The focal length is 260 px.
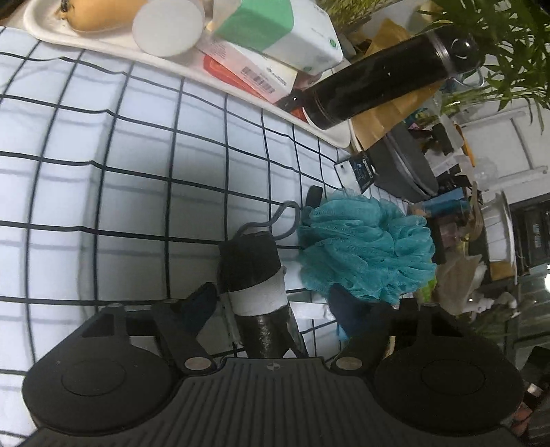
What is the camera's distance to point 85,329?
0.218 feet

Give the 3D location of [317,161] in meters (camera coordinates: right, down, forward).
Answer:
(0.054, -0.082, 0.298)

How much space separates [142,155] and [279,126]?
15.7 cm

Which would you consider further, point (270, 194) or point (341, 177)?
point (341, 177)

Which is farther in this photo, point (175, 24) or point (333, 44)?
point (333, 44)

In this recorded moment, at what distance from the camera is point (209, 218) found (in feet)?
0.584

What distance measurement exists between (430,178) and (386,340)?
479 millimetres

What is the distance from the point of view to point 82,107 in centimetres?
11.7

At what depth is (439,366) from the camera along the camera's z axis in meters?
0.050

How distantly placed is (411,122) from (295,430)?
0.651 metres

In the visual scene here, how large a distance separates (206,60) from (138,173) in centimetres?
13.5

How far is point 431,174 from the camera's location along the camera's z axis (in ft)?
1.498

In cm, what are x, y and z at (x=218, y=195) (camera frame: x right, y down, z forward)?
(-4.0, -2.5, 18.7)

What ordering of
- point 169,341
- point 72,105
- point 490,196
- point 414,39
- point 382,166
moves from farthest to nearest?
point 490,196
point 382,166
point 414,39
point 72,105
point 169,341

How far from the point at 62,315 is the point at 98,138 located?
10.8 cm

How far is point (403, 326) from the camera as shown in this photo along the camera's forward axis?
81 mm

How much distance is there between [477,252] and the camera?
0.604 metres

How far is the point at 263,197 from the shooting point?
0.220 m

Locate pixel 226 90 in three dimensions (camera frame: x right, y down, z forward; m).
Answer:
(-0.041, -0.121, 0.198)

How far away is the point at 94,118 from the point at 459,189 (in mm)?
757

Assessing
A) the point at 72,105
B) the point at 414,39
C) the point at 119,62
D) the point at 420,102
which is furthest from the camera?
the point at 420,102

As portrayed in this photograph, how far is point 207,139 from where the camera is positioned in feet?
0.617
